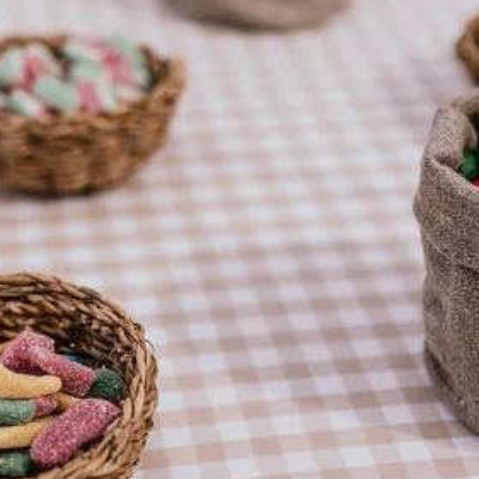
From the image, the width of the pink gummy candy at pixel 72,432 is estimated at 1.6 cm.
The real-world length of the pink gummy candy at pixel 72,432 comes to approximately 4.1 cm.
The actual distance between the yellow gummy candy at pixel 7,384 and the wicker bowl with pastel candy at pixel 60,109 is close to 24.6 cm.
The wicker bowl with pastel candy at pixel 60,109 has a depth from the camera of 105.7 cm.
Along the camera's viewing axis, the pink gummy candy at pixel 72,432 is 83.3 cm out.
Relative to the camera, the wicker basket at pixel 60,137 sits at a depth of 104.0 cm.
From where the picture was taken, the yellow gummy candy at pixel 7,384 is about 84.9 cm away.
